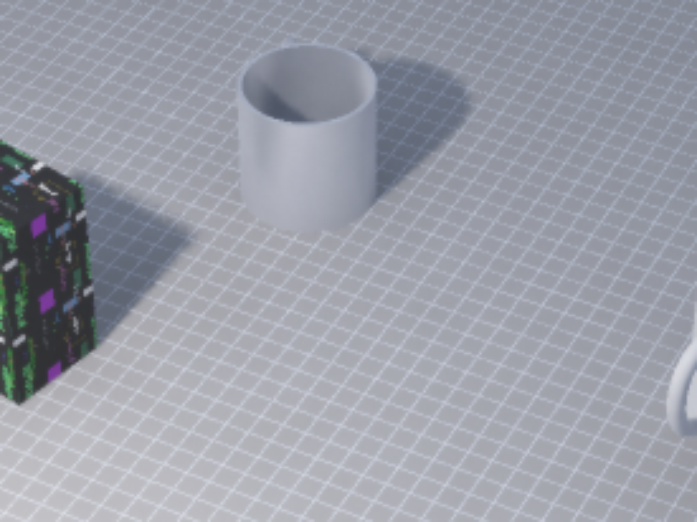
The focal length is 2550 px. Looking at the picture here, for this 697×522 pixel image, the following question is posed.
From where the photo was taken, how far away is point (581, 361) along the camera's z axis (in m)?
1.428

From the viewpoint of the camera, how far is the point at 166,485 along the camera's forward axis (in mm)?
1355

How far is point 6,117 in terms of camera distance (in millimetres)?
1601

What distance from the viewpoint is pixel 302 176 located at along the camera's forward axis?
1486 millimetres

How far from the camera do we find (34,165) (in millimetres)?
1373

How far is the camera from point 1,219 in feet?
4.394

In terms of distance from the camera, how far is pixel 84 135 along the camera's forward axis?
5.206 ft

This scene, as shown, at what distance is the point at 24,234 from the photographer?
133.8cm
